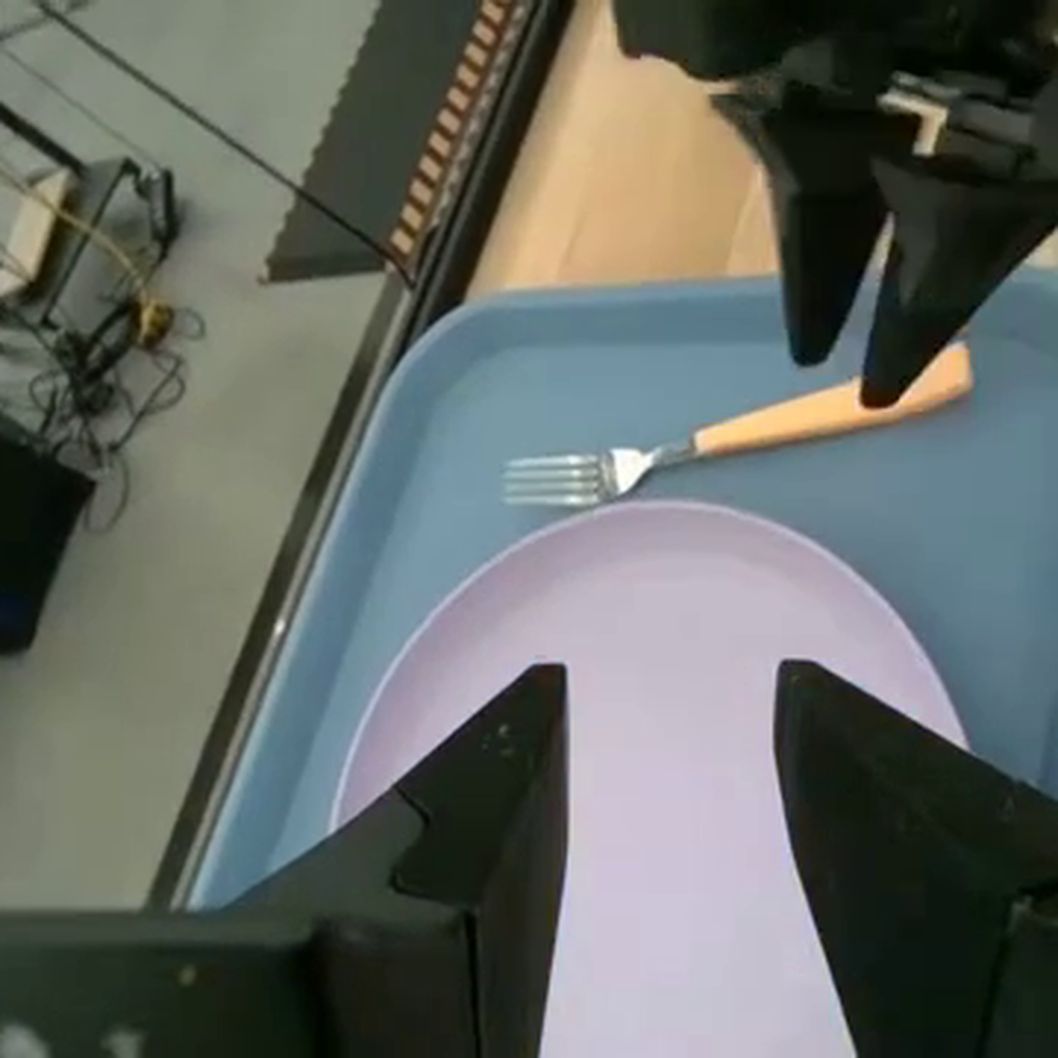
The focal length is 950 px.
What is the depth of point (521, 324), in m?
0.481
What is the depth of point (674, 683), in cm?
37.9
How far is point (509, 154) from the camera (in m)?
0.558
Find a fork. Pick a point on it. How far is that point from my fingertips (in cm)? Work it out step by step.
Where the fingertips would meet: at (689, 706), depth: about 11.0 cm
Fork: at (583, 480), depth: about 44.3 cm
Ahead = object depth - fingertip depth = 44.3 - 11.0 = 33.3 cm
Right of the fingertips: about -1.8 cm
Down from the fingertips: about -4.6 cm
Straight-line distance = sqrt(ahead^2 + right^2 + down^2) = sqrt(33.3^2 + (-1.8)^2 + (-4.6)^2) = 33.7 cm
